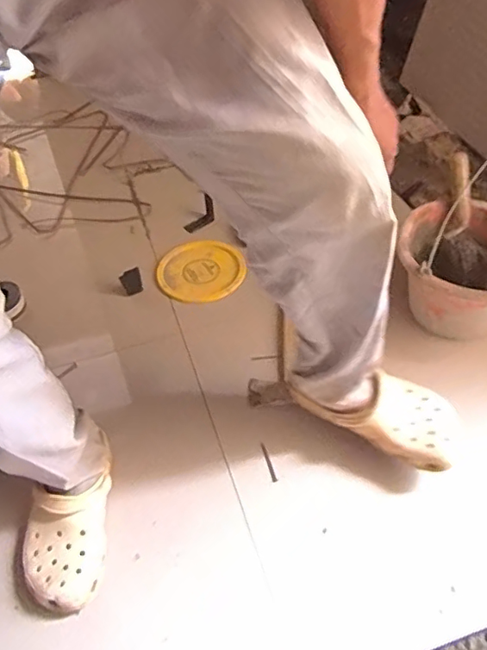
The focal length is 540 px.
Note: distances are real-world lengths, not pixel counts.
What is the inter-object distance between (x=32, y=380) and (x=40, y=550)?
285 millimetres

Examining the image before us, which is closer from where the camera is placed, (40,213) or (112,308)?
(112,308)

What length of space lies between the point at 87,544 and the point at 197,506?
0.156 metres

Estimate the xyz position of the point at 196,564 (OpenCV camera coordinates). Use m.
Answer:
(-0.064, 0.314, 0.720)

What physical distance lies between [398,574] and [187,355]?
0.485 m

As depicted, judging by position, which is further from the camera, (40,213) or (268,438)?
(40,213)

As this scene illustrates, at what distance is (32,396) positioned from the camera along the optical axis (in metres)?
0.569

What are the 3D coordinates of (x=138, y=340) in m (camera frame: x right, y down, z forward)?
(-0.201, 0.027, 1.009)

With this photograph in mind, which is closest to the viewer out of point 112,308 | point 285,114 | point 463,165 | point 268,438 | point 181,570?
point 285,114

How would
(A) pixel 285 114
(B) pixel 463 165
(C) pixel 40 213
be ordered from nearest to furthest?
(A) pixel 285 114 < (B) pixel 463 165 < (C) pixel 40 213

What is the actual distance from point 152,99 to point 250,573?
0.586m

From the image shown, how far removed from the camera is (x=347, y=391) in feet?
2.372

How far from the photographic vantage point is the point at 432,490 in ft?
2.610

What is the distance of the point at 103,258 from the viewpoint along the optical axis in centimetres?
115.7

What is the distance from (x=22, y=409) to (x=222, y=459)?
361 millimetres

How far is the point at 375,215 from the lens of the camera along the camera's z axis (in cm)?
48.1

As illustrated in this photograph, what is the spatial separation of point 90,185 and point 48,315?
17.22 inches

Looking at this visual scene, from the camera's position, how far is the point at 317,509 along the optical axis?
0.770 meters

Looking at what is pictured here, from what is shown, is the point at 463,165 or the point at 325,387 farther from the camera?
the point at 463,165

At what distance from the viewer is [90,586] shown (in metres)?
0.687

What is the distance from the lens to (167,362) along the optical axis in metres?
0.973

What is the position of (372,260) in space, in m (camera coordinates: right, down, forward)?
(0.126, -0.064, 0.531)

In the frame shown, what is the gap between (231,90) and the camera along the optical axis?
16.28 inches
